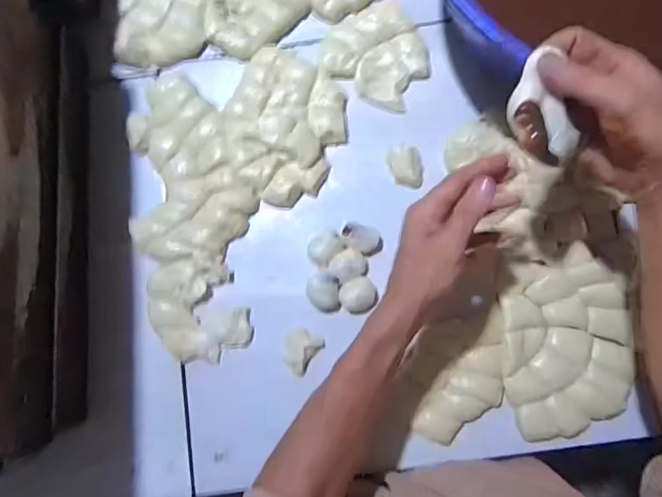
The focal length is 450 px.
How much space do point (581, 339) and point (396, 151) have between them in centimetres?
28.4

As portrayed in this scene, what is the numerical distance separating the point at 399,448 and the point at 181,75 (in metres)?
0.488

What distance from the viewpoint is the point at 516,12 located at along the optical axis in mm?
657

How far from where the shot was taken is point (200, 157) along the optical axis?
51.2 centimetres

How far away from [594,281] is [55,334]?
55.4 cm

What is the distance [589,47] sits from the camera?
0.989 ft

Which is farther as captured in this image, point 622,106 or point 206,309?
point 206,309

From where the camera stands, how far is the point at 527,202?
0.478m

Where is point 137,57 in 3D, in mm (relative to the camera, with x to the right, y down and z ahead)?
(-226, -223, 525)

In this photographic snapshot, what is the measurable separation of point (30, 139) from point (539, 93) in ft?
1.480

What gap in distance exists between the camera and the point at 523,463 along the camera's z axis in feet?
1.505

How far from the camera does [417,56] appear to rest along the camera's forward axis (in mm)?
516

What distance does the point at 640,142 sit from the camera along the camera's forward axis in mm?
284

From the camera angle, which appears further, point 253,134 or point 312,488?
point 253,134

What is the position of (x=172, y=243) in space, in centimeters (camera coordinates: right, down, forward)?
(-17.2, -0.6, 49.5)

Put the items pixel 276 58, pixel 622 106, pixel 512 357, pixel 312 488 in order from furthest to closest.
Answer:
pixel 276 58
pixel 512 357
pixel 312 488
pixel 622 106

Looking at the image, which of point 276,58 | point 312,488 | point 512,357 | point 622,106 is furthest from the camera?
point 276,58

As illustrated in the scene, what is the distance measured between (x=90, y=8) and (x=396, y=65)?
36.6 centimetres

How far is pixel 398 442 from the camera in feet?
1.543

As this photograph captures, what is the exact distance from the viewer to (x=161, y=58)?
542mm

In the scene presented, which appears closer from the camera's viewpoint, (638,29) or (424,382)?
(424,382)

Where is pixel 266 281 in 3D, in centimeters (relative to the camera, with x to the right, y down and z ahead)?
(-7.3, 3.8, 51.3)

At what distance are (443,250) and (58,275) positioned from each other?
1.276 ft
